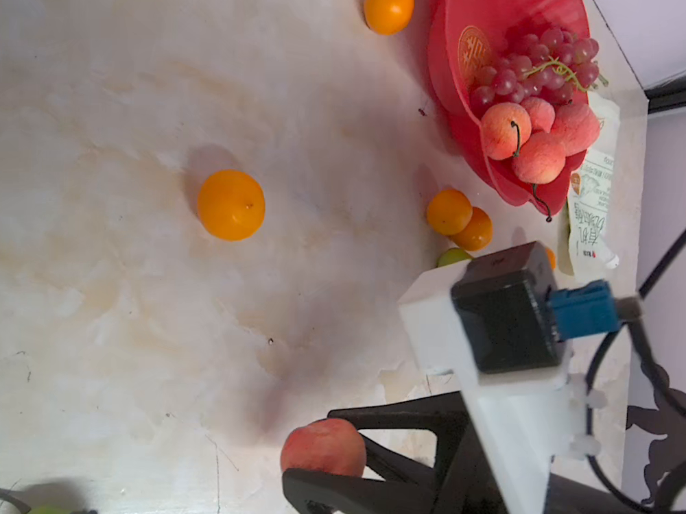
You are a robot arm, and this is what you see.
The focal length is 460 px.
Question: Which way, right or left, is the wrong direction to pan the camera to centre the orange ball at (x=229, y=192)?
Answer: right

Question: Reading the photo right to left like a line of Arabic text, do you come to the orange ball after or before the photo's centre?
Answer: after

